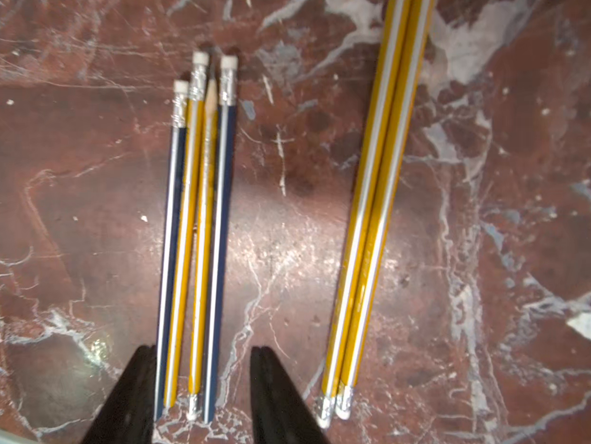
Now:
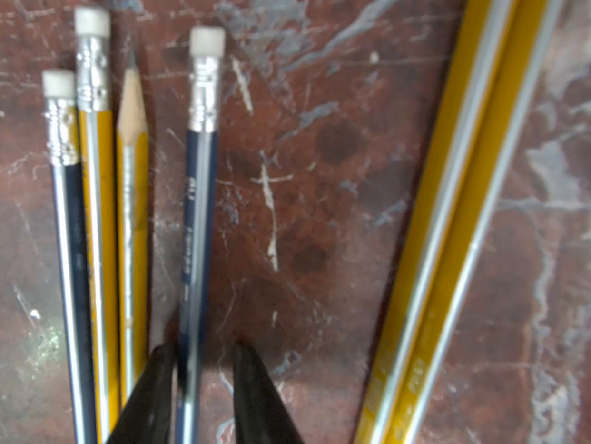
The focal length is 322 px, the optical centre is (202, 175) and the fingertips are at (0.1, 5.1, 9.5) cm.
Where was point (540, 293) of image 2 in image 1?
[443, 216]
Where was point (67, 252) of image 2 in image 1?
[173, 176]
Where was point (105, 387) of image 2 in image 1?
[182, 264]
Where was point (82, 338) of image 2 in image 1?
[173, 231]
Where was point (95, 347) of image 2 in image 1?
[180, 237]
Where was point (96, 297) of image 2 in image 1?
[184, 204]
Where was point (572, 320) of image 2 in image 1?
[465, 236]
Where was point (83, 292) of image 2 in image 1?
[178, 202]
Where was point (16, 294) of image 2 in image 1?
[136, 205]
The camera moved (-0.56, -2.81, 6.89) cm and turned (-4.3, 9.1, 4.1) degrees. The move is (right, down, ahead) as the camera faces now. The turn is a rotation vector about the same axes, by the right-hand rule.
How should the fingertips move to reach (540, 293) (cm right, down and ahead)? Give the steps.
Match in image 1: (443, 216)
Lens distortion: small
Corrected for the turn = (443, 216) rotated by (4.3, -9.1, -4.1) degrees = (372, 175)
Parallax in x = 372 − 540 = -168 px
Pixels from centre = 372 − 202 = 170 px
Depth = (focal length × move right − pixels from centre × move ahead) / parallax = (322 × (-0.56) − 170 × 6.89) / (-168) = (-180.32 − 1171.3) / (-168) = -1351.62 / (-168) = 8.0 cm
Right of the camera ≈ 8.5 cm
Down from the camera ≈ 2.8 cm
Offset = (right, down, depth) − fingertips = (8.5, 2.8, 8.0) − (0.1, 5.1, 9.5) = (8.4, -2.3, -1.5) cm
Between the fingers? no
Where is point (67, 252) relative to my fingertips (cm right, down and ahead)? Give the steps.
Match in image 1: (173, 176)
Lens distortion: small
Corrected for the turn = (173, 176) rotated by (4.3, -9.1, -4.1) degrees = (119, 155)
Parallax in y = 155 − 252 = -97 px
Pixels from centre = 155 − 175 = -20 px
Depth = (focal length × move down − pixels from centre × move ahead) / parallax = (322 × (-2.81) − (-20) × 6.89) / (-97) = (-904.82 − (-137.8)) / (-97) = -767.02 / (-97) = 7.9 cm
Right of the camera = (x − centre x) × depth / focal length = (67 − 202) × 7.9 / 322 = -3.3 cm
Down from the camera = (y − centre y) × depth / focal length = (252 − 175) × 7.9 / 322 = 1.9 cm
Offset = (right, down, depth) − fingertips = (-3.3, 1.9, 7.9) − (0.1, 5.1, 9.5) = (-3.4, -3.2, -1.6) cm
Between the fingers? no
